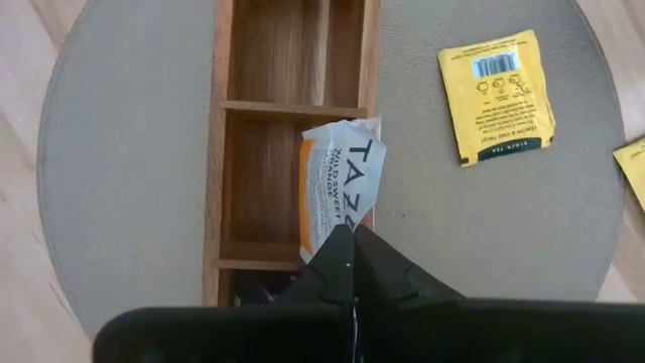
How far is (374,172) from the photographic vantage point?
11.1 cm

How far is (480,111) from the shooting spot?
20.6 centimetres

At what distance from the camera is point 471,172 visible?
213 millimetres

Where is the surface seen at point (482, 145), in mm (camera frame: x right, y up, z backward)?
(104, 24, -208)

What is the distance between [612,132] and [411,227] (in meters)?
0.151

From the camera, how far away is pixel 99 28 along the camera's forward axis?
19.6 centimetres

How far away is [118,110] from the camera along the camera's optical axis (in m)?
0.199

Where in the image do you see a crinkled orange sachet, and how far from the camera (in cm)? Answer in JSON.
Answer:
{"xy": [339, 190], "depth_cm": 11.4}

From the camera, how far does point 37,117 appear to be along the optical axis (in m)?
0.196

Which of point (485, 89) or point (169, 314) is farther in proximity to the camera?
point (485, 89)

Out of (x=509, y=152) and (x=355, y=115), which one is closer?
(x=355, y=115)

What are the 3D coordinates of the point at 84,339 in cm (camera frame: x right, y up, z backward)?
(-14.8, -9.8, -20.3)

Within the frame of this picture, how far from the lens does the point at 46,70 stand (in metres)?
0.196

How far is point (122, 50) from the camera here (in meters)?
0.197

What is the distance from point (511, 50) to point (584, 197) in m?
0.110

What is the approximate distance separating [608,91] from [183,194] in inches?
11.25

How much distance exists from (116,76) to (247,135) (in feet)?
0.293
